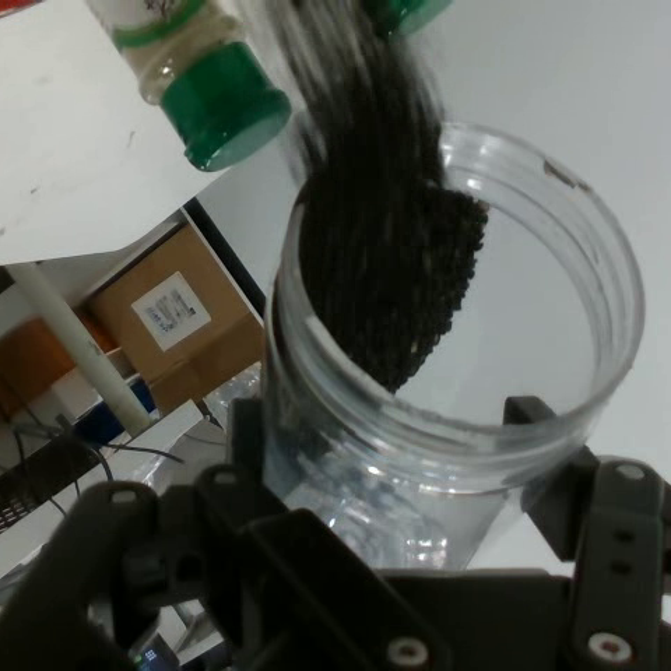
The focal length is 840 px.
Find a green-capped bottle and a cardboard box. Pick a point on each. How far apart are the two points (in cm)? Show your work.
Green-capped bottle: at (207, 83), depth ≈ 24.8 cm
Cardboard box: at (172, 315), depth ≈ 137.9 cm
Gap across the image ≈ 12.9 cm
Depth gap = 137.9 - 24.8 = 113.1 cm
Straight-line distance = √(gap across the image² + depth gap²) = √(12.9² + 113.1²) = 113.8 cm
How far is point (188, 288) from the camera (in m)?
1.366
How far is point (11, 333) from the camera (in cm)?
128.9
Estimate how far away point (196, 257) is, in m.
1.354
